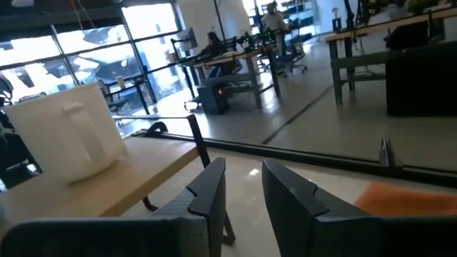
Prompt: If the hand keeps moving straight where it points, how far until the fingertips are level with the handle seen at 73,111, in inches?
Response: 3.5 inches.

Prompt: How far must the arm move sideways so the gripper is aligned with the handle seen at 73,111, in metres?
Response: 0.139 metres to the left.

